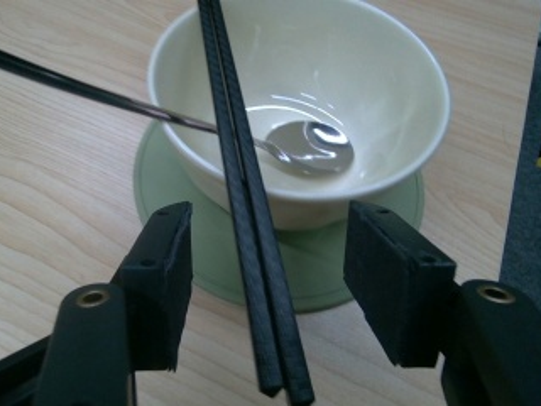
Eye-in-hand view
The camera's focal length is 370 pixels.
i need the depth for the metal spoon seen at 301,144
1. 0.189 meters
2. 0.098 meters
1
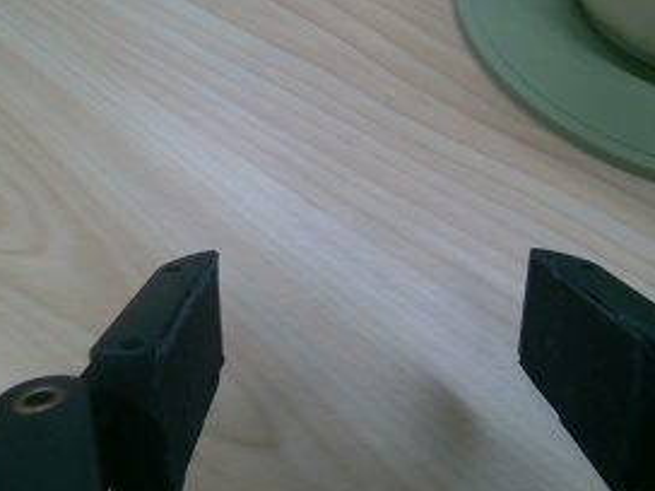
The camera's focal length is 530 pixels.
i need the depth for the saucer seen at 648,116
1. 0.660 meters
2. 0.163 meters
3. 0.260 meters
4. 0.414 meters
2
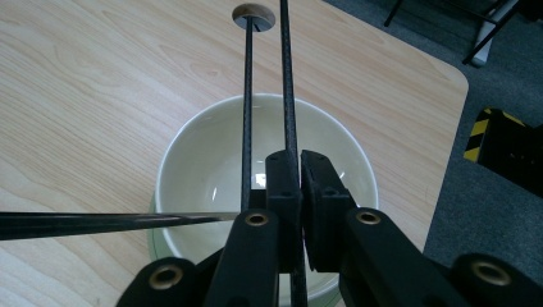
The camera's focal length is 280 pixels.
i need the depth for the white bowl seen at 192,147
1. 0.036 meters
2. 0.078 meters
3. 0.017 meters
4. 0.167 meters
4
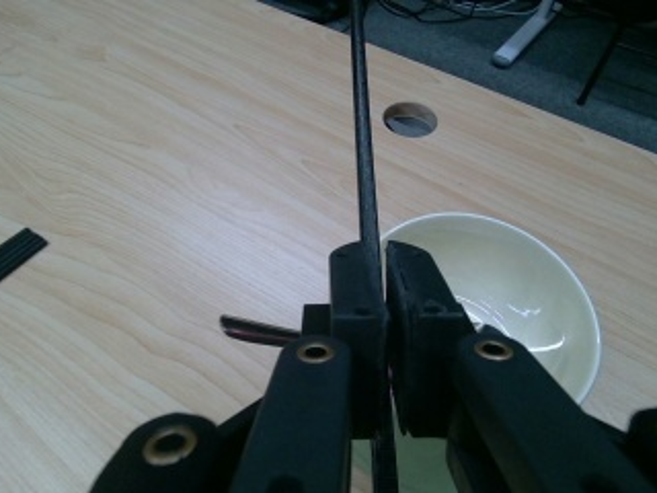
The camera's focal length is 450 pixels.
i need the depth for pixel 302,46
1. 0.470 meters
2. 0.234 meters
1
